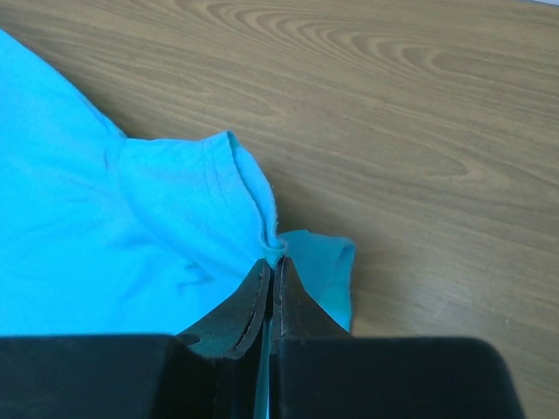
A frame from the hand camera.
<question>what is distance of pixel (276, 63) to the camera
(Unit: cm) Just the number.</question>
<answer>32</answer>
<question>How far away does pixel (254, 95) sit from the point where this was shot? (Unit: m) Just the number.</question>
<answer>0.32</answer>
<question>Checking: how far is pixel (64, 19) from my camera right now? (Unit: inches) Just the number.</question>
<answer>16</answer>
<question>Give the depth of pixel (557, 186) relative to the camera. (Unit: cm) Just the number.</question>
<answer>25</answer>
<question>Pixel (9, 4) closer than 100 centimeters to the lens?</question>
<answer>Yes.</answer>
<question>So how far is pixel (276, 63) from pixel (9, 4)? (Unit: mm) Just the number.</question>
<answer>319</answer>
